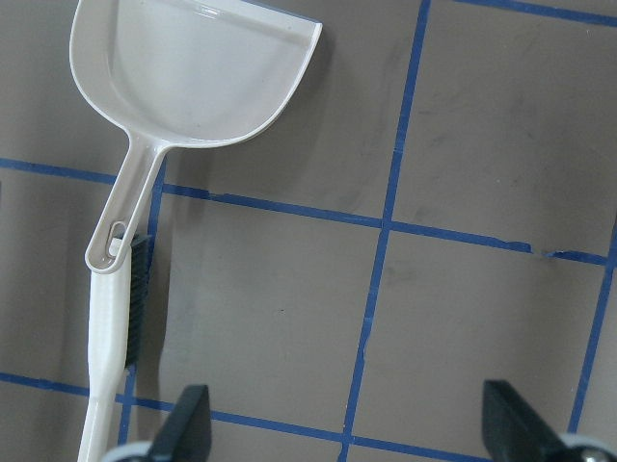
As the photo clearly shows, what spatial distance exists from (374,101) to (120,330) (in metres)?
0.341

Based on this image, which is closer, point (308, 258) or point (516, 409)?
point (516, 409)

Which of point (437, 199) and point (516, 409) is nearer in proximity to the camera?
point (516, 409)

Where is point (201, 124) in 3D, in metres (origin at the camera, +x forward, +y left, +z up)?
(0.465, 0.118, 0.108)

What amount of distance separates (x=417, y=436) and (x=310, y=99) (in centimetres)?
37.9

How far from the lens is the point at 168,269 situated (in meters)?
0.480

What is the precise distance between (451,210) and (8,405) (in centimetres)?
53.6

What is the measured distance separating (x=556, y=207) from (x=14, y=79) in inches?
22.96

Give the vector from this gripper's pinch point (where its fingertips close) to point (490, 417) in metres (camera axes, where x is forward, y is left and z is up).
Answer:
(-0.020, -0.044, 0.001)

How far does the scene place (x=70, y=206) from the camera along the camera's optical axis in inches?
18.78

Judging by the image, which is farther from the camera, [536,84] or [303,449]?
[303,449]

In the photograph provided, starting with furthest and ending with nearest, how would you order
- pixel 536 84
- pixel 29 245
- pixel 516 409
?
pixel 29 245, pixel 536 84, pixel 516 409

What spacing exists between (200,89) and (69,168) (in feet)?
0.539

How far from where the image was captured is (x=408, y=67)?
0.455 m

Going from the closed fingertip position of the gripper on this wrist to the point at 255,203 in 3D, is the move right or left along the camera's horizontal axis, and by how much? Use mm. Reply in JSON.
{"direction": "left", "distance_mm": 73}

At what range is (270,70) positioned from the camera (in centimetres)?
45.7

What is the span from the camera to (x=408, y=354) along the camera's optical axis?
18.82 inches

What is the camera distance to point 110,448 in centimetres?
49.7

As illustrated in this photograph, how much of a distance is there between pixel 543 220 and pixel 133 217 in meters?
0.403

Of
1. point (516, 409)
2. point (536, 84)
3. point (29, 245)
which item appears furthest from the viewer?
point (29, 245)

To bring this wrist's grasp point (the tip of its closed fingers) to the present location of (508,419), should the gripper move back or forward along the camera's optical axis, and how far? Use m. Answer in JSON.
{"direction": "back", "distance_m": 0.033}

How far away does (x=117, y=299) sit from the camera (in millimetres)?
428

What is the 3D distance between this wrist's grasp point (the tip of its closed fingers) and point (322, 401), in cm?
35.0

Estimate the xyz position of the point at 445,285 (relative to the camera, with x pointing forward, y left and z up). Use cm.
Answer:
(47.1, -13.9, -6.1)

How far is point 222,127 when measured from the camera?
1.523 ft

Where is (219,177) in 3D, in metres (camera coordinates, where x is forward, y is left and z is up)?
(0.470, 0.100, 0.053)

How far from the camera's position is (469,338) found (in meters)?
0.475
